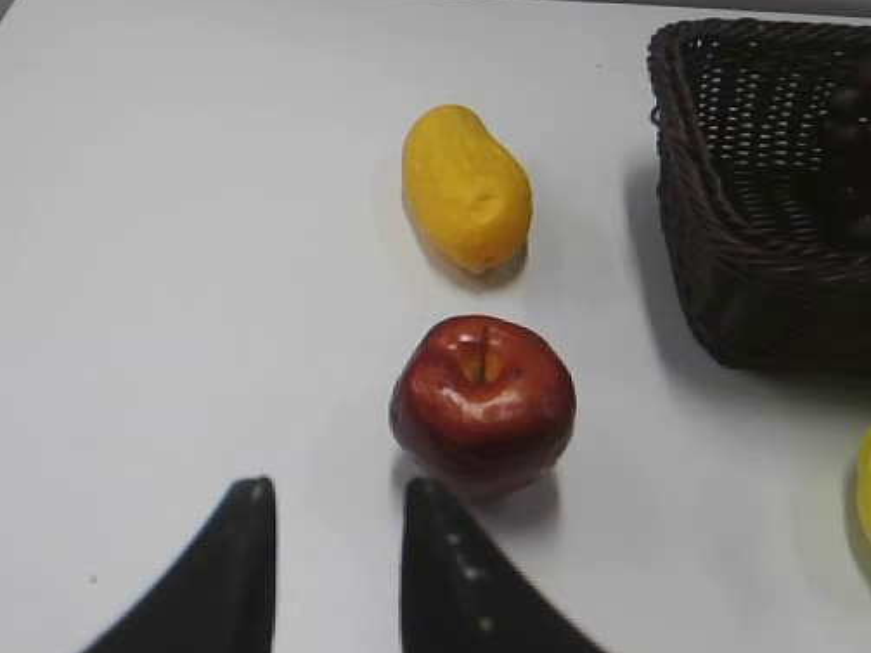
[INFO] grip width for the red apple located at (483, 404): 6.8 centimetres
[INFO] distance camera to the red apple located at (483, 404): 31.9 centimetres
